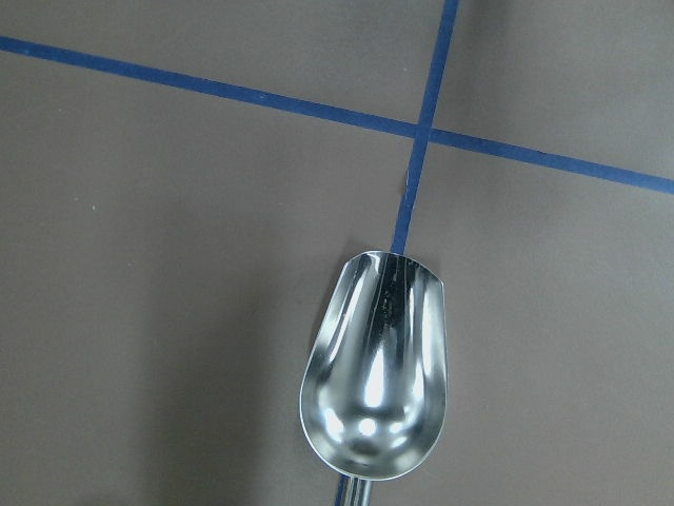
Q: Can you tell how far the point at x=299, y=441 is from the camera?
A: Maybe 35.8 centimeters.
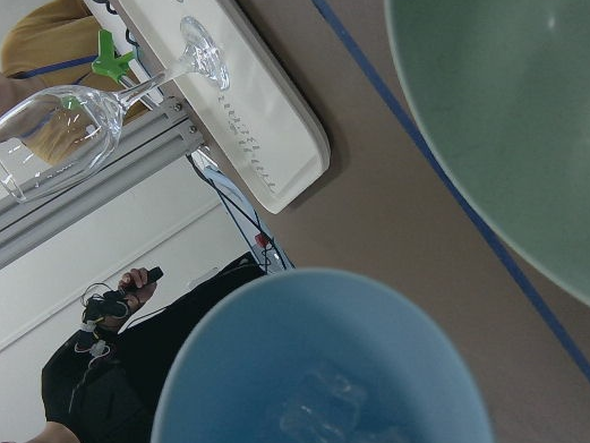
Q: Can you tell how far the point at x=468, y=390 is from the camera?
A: Maybe 15.9 centimeters.
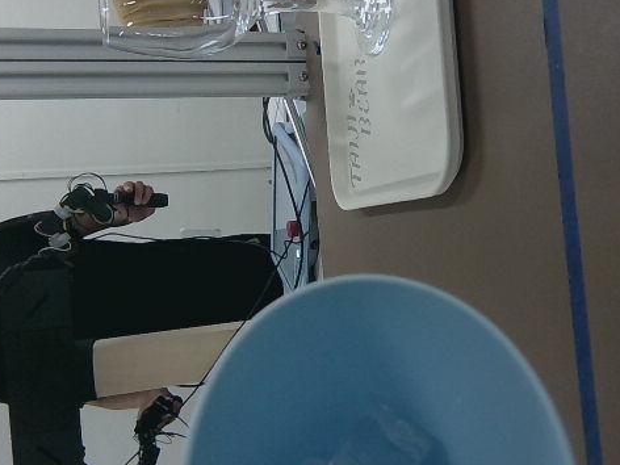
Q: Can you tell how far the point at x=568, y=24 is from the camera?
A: Maybe 25.5 centimeters.
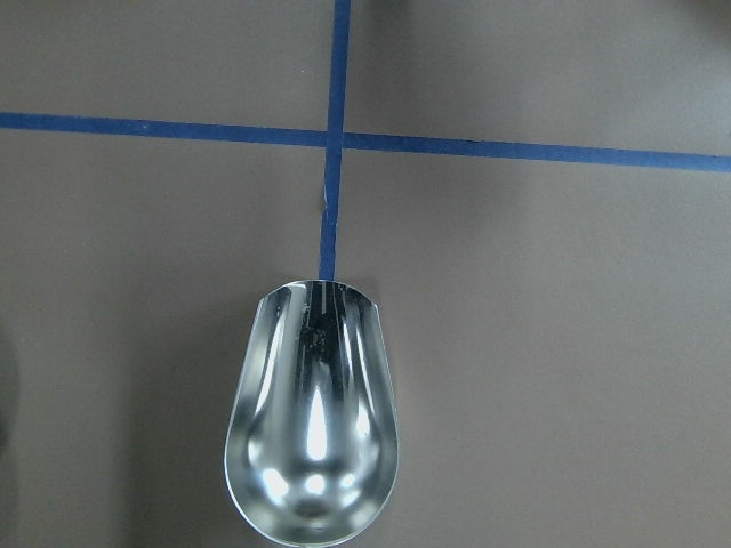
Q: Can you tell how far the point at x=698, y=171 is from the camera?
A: Maybe 34.3 centimeters.
